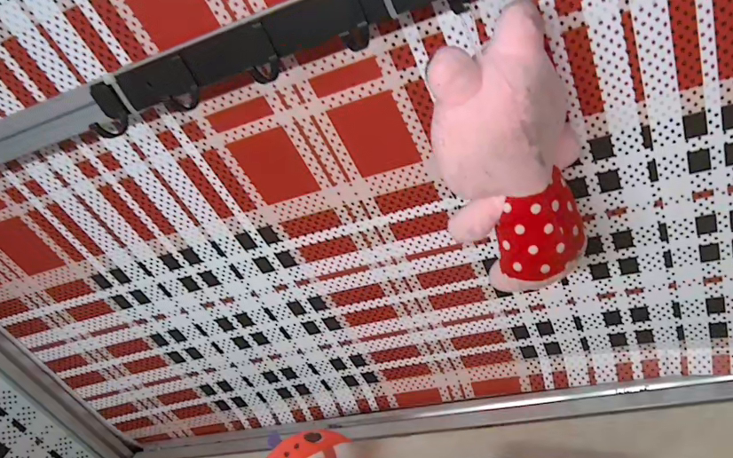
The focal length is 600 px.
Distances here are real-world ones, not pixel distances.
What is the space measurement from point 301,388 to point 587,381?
1.306ft

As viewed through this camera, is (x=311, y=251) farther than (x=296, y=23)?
Yes

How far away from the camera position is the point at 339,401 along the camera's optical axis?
848 millimetres

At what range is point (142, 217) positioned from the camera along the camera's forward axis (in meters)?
0.73

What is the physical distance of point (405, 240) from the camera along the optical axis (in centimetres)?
64.8

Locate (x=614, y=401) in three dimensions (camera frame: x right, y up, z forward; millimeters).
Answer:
(294, -188, 647)

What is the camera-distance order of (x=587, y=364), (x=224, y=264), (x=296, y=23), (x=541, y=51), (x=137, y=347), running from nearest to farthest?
(x=541, y=51), (x=296, y=23), (x=587, y=364), (x=224, y=264), (x=137, y=347)

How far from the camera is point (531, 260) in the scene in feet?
1.55

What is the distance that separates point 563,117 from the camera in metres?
0.46

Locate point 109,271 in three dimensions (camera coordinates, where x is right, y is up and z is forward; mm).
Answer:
(-301, -55, 792)

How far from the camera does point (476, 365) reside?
734 mm

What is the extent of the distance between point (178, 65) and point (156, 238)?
249mm

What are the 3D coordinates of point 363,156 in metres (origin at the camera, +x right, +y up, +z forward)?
(0.003, 0.061, 0.600)

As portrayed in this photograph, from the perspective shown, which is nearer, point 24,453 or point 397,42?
point 397,42

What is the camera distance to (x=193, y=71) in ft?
1.79

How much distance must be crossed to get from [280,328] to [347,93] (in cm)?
33.3

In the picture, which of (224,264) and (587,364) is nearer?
(587,364)

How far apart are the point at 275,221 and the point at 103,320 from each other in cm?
32.8

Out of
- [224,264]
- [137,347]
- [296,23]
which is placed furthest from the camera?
[137,347]

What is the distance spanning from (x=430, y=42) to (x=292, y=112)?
149mm

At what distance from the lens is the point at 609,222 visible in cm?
56.0

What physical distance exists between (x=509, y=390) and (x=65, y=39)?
576 millimetres

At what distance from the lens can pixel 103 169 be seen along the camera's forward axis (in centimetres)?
69.7
